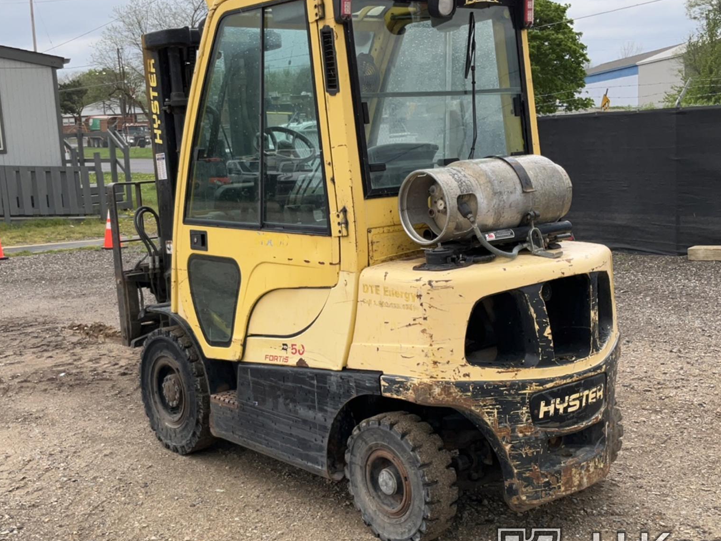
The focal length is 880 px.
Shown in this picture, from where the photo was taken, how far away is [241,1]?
14.3ft

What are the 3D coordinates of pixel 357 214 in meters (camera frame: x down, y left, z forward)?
(-0.25, 0.01, 3.90)

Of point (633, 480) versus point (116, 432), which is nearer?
point (633, 480)

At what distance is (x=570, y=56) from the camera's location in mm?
33488

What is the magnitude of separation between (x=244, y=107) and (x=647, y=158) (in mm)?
8098

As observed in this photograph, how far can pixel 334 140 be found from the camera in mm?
3932

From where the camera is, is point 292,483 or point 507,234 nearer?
point 507,234

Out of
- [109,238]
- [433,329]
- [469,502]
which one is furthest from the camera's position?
[109,238]

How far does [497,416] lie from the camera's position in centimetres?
375

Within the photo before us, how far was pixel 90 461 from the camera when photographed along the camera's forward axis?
5.22 metres

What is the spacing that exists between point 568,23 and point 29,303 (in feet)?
89.8

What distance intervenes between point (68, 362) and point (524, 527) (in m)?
4.59

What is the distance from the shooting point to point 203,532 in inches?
168

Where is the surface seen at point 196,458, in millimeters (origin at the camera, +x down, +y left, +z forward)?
(1123, 978, 5222)

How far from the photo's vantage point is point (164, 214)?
5.81m

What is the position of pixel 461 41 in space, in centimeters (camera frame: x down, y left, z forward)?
(-114, -51, 443)

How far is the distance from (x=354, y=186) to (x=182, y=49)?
6.92 ft

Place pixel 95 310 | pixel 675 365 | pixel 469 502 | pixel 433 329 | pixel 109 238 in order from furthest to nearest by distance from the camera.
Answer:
1. pixel 109 238
2. pixel 95 310
3. pixel 675 365
4. pixel 469 502
5. pixel 433 329

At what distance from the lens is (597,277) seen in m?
4.28

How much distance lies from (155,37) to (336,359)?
2.50 metres

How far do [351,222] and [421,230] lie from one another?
0.33 meters

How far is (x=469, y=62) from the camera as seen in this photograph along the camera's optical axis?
4.43 meters

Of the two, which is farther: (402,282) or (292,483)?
(292,483)
